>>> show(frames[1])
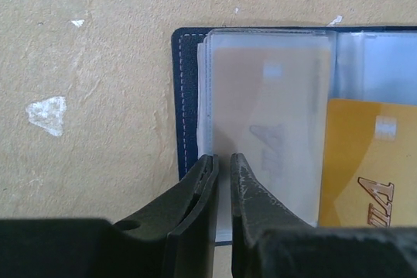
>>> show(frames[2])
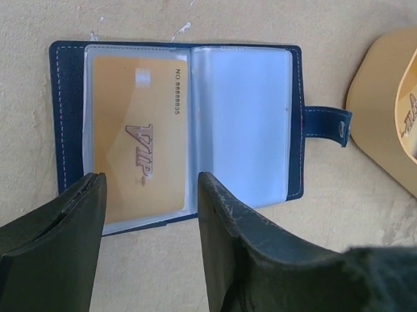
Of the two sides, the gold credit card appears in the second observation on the left.
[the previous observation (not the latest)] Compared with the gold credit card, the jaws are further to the left in the image.
